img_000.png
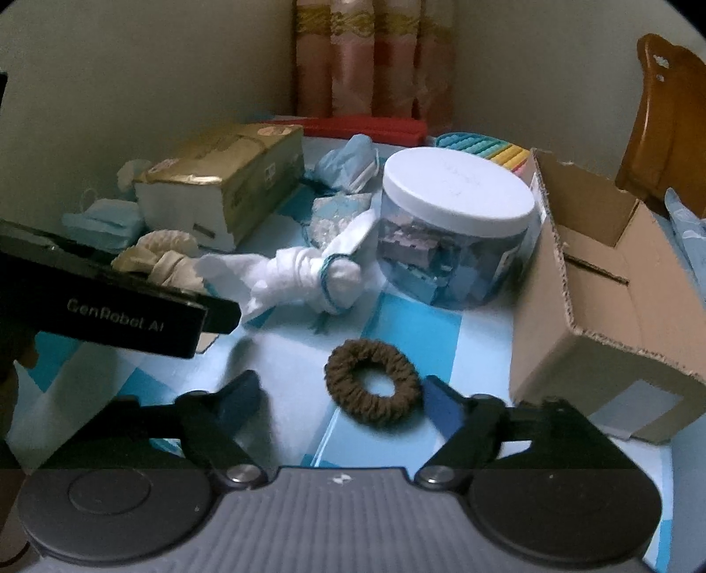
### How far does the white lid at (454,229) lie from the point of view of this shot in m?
around 0.159 m

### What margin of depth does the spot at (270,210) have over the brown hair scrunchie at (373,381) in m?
around 0.101 m

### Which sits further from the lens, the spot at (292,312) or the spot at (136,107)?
the spot at (136,107)

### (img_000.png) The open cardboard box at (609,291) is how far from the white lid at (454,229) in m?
around 0.179 m

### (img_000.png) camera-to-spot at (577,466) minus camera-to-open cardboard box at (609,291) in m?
around -0.159 m

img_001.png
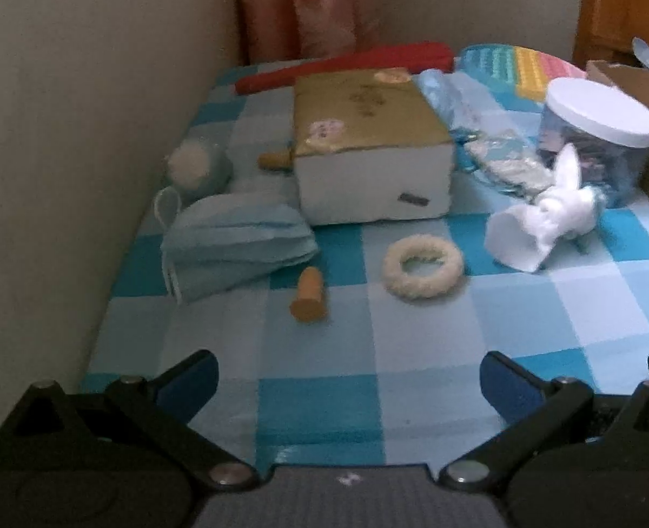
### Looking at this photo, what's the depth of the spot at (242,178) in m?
around 0.306 m

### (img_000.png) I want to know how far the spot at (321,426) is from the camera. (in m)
around 0.145 m

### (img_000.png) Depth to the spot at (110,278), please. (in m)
around 0.085 m

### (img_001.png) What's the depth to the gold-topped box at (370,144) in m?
around 0.216 m

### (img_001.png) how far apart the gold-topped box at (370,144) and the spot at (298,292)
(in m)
around 0.089 m

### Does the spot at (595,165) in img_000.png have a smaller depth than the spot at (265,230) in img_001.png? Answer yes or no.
no

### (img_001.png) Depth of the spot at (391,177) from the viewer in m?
around 0.229 m

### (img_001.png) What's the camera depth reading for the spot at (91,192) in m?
around 0.219 m

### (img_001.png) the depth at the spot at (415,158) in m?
around 0.221 m

